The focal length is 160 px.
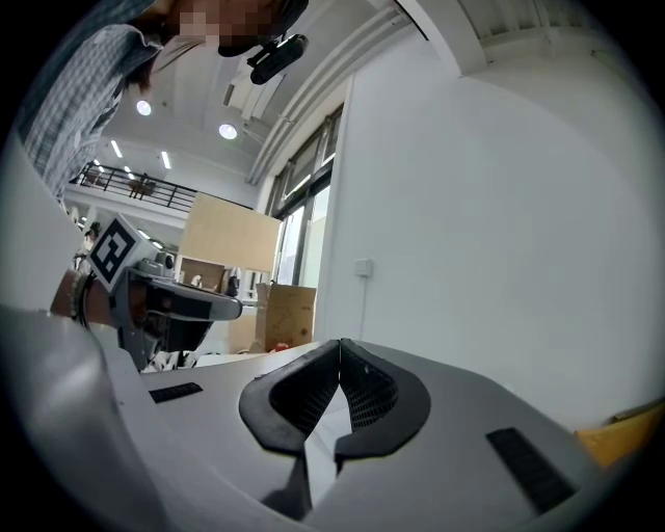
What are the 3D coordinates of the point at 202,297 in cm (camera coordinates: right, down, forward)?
(-13.7, 3.4, 12.7)

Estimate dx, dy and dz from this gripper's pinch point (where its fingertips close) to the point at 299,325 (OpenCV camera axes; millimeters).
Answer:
(-259, 377, 919)

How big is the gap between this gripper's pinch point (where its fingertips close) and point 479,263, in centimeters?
55.2

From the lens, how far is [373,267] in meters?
0.74

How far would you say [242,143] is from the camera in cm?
391.3

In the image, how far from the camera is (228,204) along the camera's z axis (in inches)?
54.43

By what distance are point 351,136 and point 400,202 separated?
0.92 metres

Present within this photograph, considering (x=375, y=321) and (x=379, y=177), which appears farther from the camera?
(x=379, y=177)

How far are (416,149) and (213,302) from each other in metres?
0.96

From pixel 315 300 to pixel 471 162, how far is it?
118.6 cm

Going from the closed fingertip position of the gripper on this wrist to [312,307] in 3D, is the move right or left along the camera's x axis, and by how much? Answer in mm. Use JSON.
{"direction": "left", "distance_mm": 181}

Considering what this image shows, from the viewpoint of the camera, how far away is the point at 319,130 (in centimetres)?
286.0

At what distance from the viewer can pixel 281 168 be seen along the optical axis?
163.34 inches

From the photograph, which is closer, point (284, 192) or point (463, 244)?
point (463, 244)

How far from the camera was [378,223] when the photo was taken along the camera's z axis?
759 mm

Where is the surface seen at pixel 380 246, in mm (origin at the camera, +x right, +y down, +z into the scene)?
(201, -80, 724)

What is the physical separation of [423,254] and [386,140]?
776 millimetres

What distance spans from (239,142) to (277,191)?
2.49 metres

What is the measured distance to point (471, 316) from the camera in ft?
1.29

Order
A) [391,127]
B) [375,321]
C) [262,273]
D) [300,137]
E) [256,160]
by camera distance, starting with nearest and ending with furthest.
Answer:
[375,321]
[391,127]
[262,273]
[300,137]
[256,160]

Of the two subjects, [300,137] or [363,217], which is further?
[300,137]

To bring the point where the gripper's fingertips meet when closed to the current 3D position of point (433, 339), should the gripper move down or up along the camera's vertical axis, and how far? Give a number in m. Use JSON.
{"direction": "down", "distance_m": 0.211}

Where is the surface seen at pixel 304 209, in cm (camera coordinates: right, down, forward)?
(-46.5, -76.0, 210.2)

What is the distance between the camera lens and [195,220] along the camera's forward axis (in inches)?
45.82

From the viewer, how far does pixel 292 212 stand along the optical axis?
2598mm

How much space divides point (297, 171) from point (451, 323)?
12.562 ft

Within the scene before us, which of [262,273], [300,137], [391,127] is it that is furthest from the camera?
[300,137]
